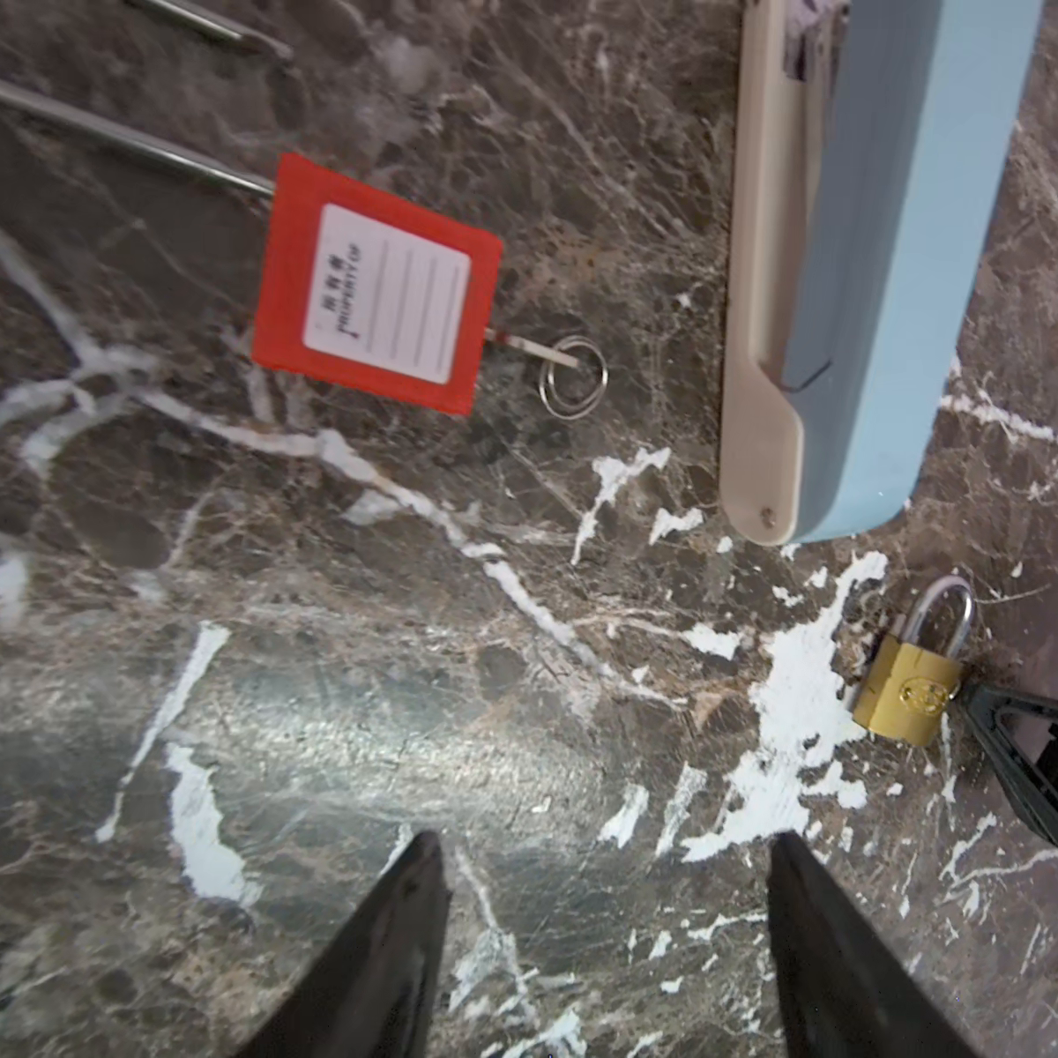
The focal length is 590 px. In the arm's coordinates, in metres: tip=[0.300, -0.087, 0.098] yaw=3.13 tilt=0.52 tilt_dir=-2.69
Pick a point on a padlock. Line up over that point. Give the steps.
Padlock: pixel (909, 689)
Spot straight below the gripper: (451, 645)
Gap right in the image ≈ 0.187 m
Gap up in the image ≈ -0.051 m
Image right, in the arm's axes = (cos(yaw), sin(yaw)) = (cos(3.13), sin(3.13)) = (-1.000, 0.012)
Image up, in the arm's axes = (-sin(yaw), cos(yaw)) = (-0.012, -1.000)
Move = gap right * image right + gap up * image up = 0.187 * (-1.000, 0.012) + (-0.051) * (-0.012, -1.000) = (-0.186, 0.053) m
Goal = tip + move = (0.300, -0.087) + (-0.186, 0.053) = (0.114, -0.034) m
Distance to move = sqrt((-0.186)^2 + 0.053^2) = 0.193 m
Already lined up (within 0.02 m)? 0.193 >= 0.02, so no
